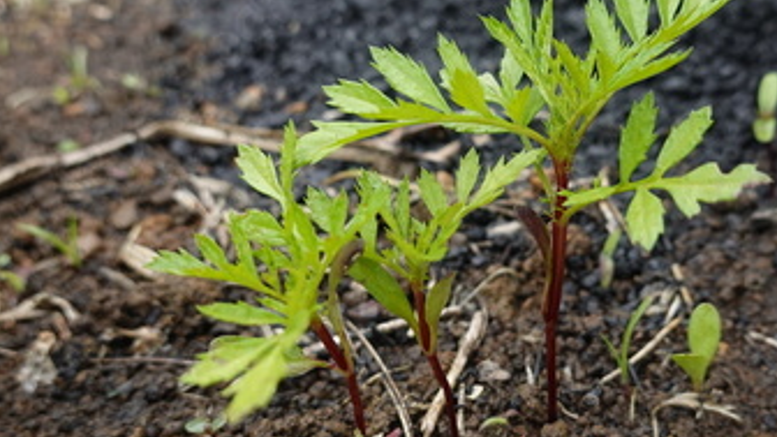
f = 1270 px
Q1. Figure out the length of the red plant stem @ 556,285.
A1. Approx. 1.8 in

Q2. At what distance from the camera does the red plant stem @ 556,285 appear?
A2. Approx. 8.8 in

